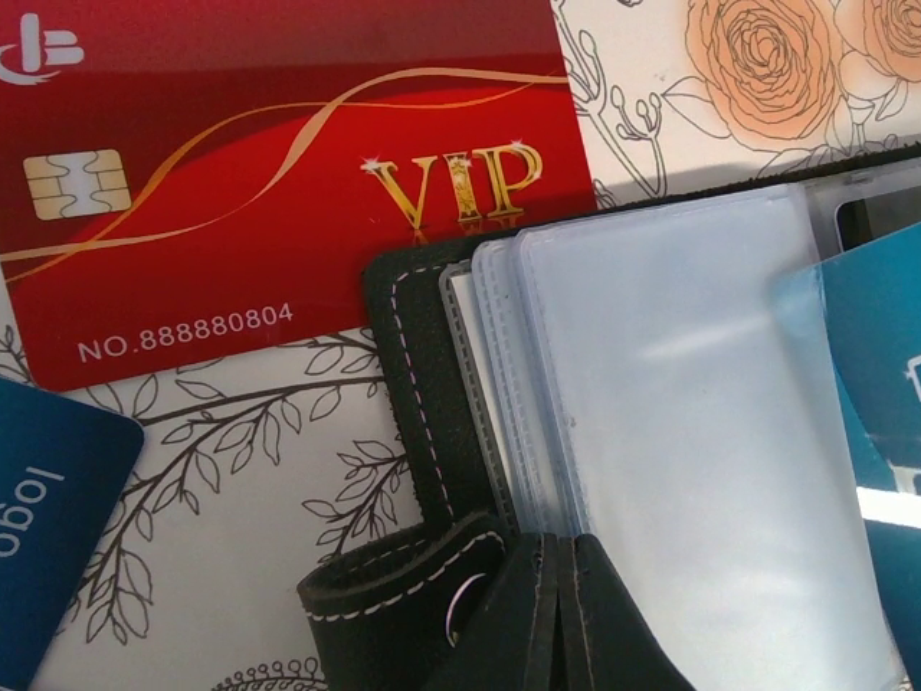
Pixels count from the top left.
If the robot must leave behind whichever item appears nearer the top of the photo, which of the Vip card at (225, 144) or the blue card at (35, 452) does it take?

the blue card

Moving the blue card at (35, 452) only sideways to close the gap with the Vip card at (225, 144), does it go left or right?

right

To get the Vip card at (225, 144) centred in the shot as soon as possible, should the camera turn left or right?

left

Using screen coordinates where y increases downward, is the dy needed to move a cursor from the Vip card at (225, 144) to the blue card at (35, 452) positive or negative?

positive

